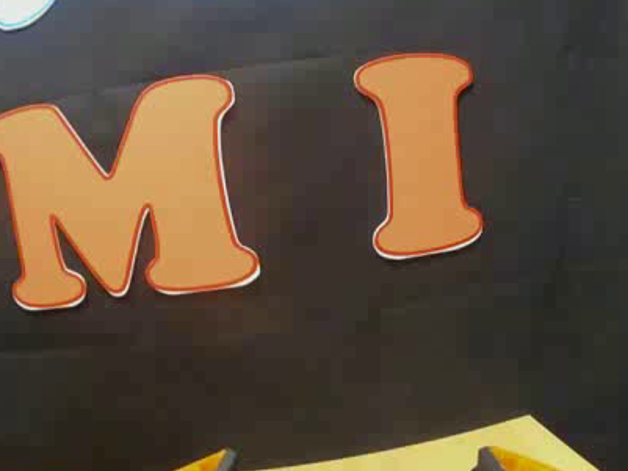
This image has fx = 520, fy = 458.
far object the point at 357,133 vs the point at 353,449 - the point at 353,449
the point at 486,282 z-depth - 28.1 inches
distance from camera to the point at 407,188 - 26.3 inches
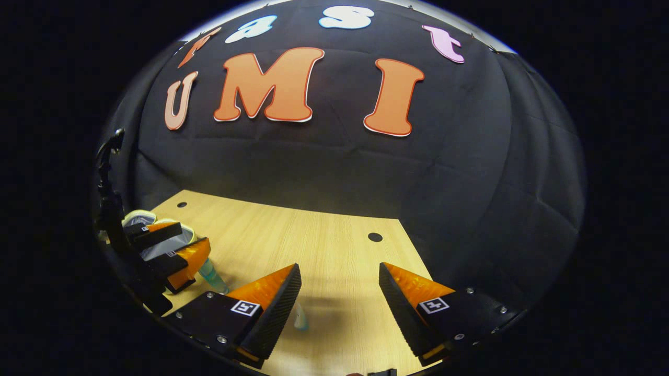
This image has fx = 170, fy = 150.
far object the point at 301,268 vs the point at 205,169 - the point at 205,169
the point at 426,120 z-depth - 17.9 inches
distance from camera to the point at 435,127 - 18.3 inches
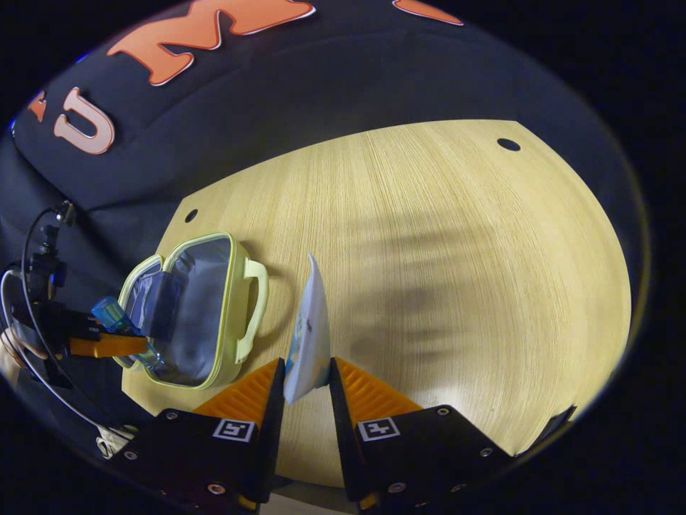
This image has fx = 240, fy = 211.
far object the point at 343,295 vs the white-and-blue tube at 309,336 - the point at 343,295
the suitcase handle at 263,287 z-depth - 12.2 inches
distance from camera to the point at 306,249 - 15.3 inches
